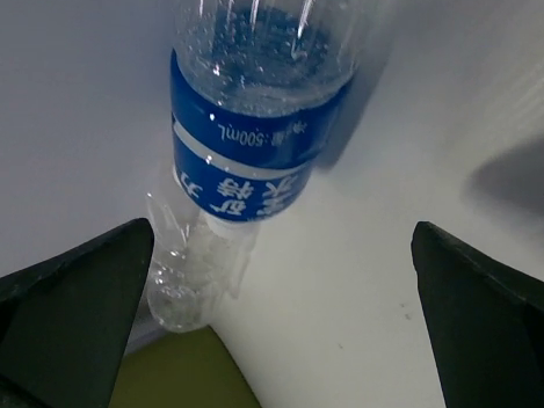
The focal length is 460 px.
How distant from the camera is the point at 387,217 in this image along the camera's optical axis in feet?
0.594

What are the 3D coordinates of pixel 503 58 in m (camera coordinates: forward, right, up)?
(0.114, 0.061, 0.038)

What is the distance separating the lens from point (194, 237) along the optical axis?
1.003ft

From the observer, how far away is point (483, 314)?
9.1 centimetres

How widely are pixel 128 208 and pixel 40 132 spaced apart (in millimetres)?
106

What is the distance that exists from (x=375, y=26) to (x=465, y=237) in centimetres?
7.7

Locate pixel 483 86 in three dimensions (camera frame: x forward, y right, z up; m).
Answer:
(0.122, 0.059, 0.033)

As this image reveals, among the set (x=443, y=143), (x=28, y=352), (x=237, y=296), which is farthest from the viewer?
(x=237, y=296)

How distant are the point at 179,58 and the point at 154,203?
0.151 metres

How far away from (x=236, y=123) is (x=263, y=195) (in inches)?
1.41

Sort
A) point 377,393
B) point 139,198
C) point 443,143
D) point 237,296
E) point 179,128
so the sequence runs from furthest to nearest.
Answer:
1. point 237,296
2. point 139,198
3. point 377,393
4. point 179,128
5. point 443,143

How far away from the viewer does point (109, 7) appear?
5.76 inches

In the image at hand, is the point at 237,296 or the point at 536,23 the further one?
the point at 237,296

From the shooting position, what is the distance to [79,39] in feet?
0.496

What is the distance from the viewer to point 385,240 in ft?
0.621

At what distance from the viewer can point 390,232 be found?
0.185 m

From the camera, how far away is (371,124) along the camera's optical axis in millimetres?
165

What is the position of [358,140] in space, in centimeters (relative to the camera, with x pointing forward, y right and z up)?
(17.5, 3.4, 2.5)

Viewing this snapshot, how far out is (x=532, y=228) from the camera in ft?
0.425

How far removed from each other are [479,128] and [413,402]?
0.156m

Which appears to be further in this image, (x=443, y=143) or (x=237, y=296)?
(x=237, y=296)

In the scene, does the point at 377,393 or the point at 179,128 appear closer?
the point at 179,128
